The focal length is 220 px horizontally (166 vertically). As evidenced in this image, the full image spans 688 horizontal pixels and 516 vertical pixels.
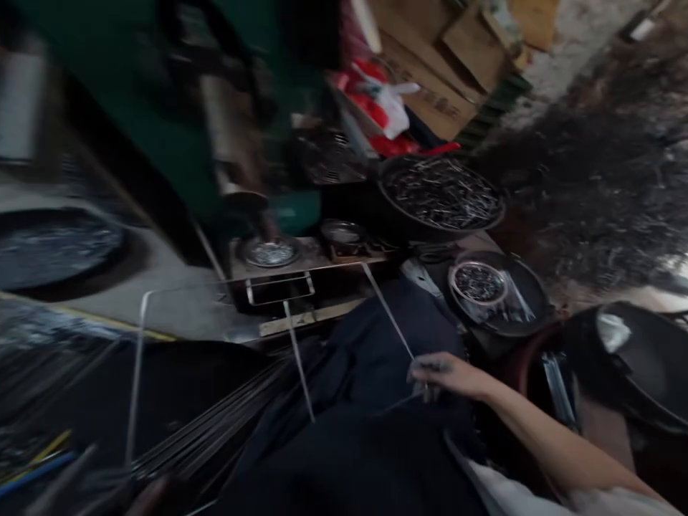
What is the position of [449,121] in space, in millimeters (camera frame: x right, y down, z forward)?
(427, -744, 842)

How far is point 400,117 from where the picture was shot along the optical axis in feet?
1.94

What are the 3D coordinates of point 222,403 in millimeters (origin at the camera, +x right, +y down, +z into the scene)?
(-176, 295, 416)

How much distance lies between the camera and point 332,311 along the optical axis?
0.85 m

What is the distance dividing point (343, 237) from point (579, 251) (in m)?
1.21

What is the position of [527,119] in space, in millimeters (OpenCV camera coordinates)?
(1221, -1260, 1238)

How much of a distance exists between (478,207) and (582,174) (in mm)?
1087

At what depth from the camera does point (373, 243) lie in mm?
914

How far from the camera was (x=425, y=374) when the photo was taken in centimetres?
32.5

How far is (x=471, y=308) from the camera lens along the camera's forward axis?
0.62 meters

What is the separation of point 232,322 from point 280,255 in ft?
1.24

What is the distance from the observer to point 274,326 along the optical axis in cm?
85.8

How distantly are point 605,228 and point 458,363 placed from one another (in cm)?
127.8

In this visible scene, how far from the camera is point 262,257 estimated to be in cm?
88.7

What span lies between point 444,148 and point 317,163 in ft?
1.70

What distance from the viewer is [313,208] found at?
2.841ft

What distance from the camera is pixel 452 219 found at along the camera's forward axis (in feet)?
2.05
